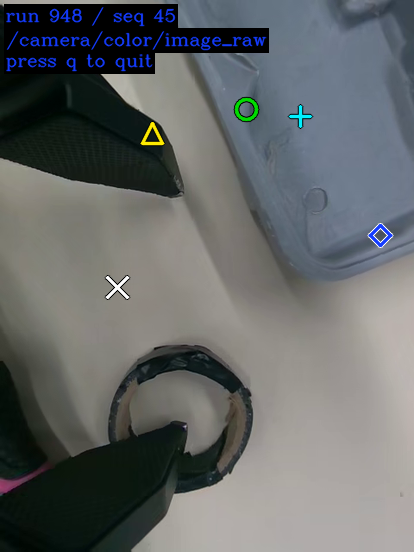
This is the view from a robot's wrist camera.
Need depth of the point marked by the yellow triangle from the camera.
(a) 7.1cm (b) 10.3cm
a
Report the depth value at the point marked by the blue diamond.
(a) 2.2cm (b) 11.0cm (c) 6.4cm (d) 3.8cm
b
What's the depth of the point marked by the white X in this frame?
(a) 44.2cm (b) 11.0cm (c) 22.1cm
b
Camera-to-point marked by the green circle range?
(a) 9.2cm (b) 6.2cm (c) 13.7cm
a
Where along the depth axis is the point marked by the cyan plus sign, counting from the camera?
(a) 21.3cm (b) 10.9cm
b
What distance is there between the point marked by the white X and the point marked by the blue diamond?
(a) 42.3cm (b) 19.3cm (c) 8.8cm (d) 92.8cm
c
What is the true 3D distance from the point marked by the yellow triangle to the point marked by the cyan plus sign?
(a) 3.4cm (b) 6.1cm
b
